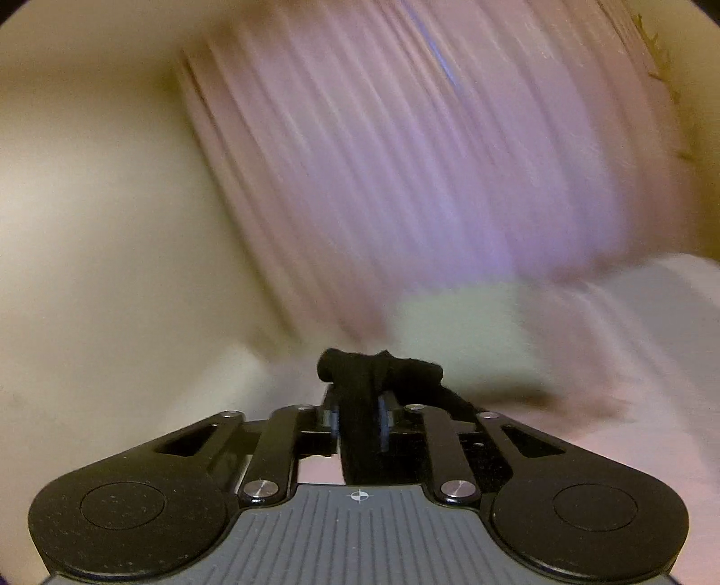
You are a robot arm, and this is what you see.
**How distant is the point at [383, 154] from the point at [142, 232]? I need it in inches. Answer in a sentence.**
The straight-line distance between the point at [142, 232] and the point at [383, 154] is 53.1 in.

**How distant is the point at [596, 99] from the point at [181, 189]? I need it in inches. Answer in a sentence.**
The straight-line distance between the point at [181, 189] and the point at [596, 99] is 99.8 in.

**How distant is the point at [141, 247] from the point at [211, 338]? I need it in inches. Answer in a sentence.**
The straight-line distance between the point at [211, 338] and the point at [141, 247] is 23.5 in.

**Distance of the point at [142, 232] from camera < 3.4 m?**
Yes

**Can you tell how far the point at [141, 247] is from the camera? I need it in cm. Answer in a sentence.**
The point at [141, 247] lies at roughly 141.0 cm from the camera.

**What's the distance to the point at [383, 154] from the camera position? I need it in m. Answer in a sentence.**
The point at [383, 154] appears at a camera distance of 1.706 m.

